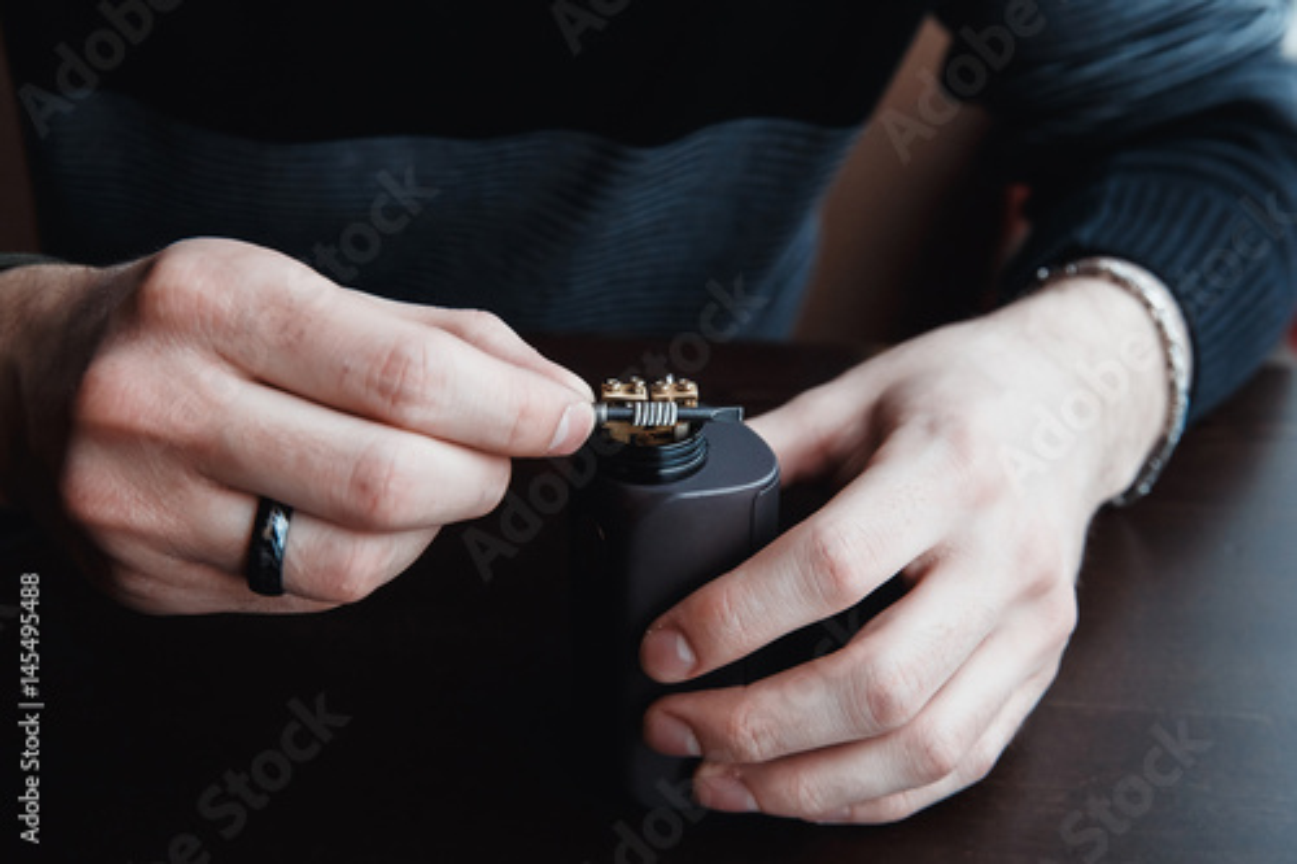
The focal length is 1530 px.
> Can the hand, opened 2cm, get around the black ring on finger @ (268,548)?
yes
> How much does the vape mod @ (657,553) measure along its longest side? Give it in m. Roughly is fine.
0.09m
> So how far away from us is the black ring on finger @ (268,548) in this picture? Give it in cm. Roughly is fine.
34cm
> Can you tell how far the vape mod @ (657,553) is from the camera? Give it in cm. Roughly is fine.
34cm
